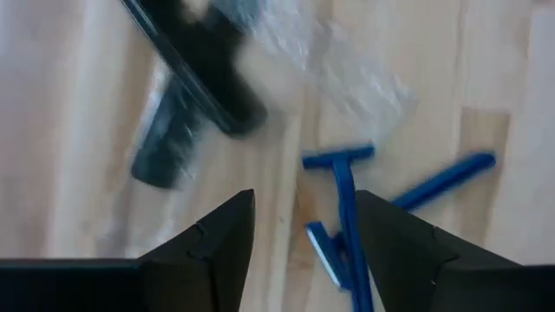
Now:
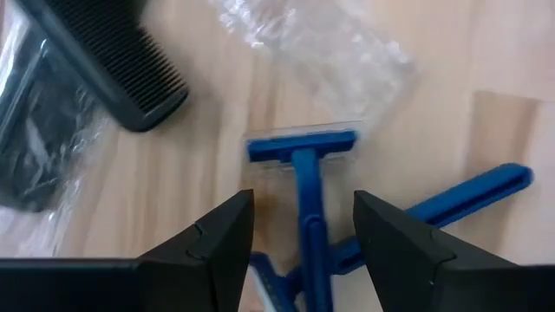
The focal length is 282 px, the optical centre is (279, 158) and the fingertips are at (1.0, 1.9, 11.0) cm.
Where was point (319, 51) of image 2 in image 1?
[347, 87]
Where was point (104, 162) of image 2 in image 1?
[208, 159]
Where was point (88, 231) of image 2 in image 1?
[196, 204]
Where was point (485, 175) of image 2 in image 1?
[461, 162]
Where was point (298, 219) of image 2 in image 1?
[338, 204]
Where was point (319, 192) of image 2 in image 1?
[352, 186]
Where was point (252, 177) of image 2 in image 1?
[306, 173]
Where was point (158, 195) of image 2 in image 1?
[242, 182]
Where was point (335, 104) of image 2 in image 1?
[358, 121]
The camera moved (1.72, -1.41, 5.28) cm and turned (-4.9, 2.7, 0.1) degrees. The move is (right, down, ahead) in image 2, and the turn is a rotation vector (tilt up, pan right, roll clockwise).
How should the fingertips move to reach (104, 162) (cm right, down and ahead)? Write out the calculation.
In image 1: (208, 159)
Lens distortion: small
With the camera's turn undone = (208, 159) rotated by (4.9, -2.7, -0.1) degrees = (193, 135)
Shift in x = 193 - 104 = 89 px
Pixels from centre = 193 - 279 = -86 px
Depth = (focal length × move right - pixels from centre × move ahead) / shift = (282 × 1.72 - (-86) × 5.28) / 89 = (485.04 - (-454.08)) / 89 = 939.12 / 89 = 10.6 cm
Right of the camera = (x - centre x) × depth / focal length = (104 - 279) × 10.6 / 282 = -6.6 cm
Down from the camera = (y - centre y) × depth / focal length = (162 - 158) × 10.6 / 282 = 0.2 cm
From the fingertips = (right, down, depth) - fingertips = (-6.6, 0.2, 10.6) - (1.0, 1.9, 11.0) = (-7.6, -1.7, -0.4) cm
Would closing now pinch that exact spot? no
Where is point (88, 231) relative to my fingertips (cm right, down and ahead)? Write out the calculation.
In image 1: (196, 204)
Lens distortion: small
With the camera's turn undone = (196, 204) rotated by (4.9, -2.7, -0.1) degrees = (182, 180)
Shift in x = 182 - 88 = 94 px
Pixels from centre = 182 - 279 = -97 px
Depth = (focal length × move right - pixels from centre × move ahead) / shift = (282 × 1.72 - (-97) × 5.28) / 94 = (485.04 - (-512.16)) / 94 = 997.2 / 94 = 10.6 cm
Right of the camera = (x - centre x) × depth / focal length = (88 - 279) × 10.6 / 282 = -7.2 cm
Down from the camera = (y - centre y) × depth / focal length = (231 - 158) × 10.6 / 282 = 2.7 cm
From the fingertips = (right, down, depth) - fingertips = (-7.2, 2.7, 10.6) - (1.0, 1.9, 11.0) = (-8.2, 0.8, -0.4) cm
Would closing now pinch that exact spot? no
